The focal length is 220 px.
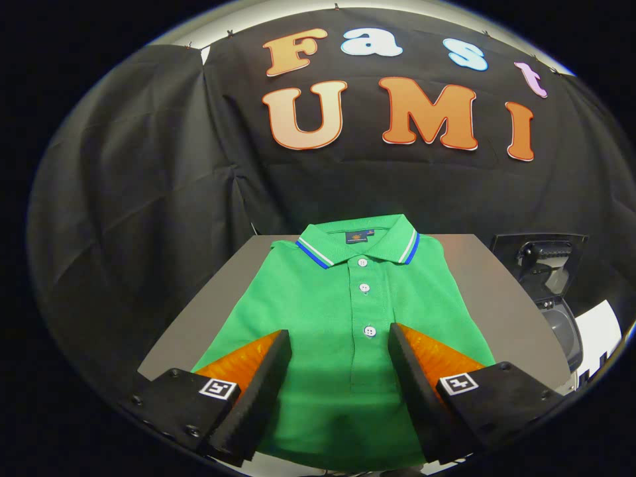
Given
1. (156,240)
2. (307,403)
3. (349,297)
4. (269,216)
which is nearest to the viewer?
(307,403)

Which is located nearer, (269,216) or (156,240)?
(156,240)

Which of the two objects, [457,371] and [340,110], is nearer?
[457,371]

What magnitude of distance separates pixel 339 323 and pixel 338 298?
0.04 metres

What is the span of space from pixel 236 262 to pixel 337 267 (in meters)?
0.17

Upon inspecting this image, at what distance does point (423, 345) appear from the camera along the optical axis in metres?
0.10

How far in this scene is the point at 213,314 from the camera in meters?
0.22

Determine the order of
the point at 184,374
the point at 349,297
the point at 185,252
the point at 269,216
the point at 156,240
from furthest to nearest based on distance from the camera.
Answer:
the point at 269,216 > the point at 185,252 > the point at 156,240 > the point at 349,297 > the point at 184,374

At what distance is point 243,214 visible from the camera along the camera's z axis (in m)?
1.02

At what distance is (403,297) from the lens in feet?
0.62

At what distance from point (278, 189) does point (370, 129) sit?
0.51 m

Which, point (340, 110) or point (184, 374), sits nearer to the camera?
point (184, 374)

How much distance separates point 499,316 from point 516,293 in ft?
0.18

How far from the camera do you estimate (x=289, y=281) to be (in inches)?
9.48

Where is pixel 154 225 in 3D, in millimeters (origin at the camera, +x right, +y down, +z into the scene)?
(-607, -62, 630)

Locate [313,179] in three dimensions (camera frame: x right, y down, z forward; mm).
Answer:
(-22, -286, 896)

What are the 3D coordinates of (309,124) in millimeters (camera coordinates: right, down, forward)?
(-44, -519, 756)

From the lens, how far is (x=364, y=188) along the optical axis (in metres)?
0.85

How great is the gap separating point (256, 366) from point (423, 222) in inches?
36.11

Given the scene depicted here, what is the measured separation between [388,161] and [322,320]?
0.76 meters

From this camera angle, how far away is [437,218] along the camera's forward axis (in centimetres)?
82.4

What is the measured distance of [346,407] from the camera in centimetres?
9.3

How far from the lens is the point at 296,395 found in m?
0.10
